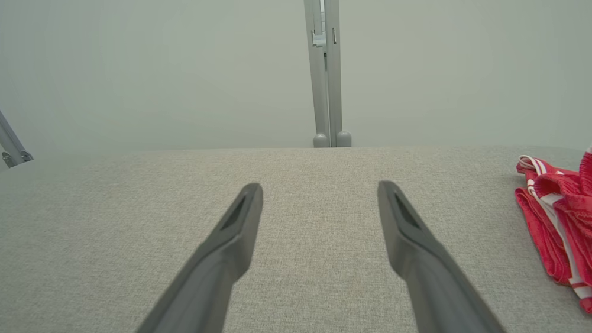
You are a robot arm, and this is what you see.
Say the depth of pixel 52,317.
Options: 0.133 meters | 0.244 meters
0.244 meters
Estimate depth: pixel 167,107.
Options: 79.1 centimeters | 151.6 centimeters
79.1 centimeters
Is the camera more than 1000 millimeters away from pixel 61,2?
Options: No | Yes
No
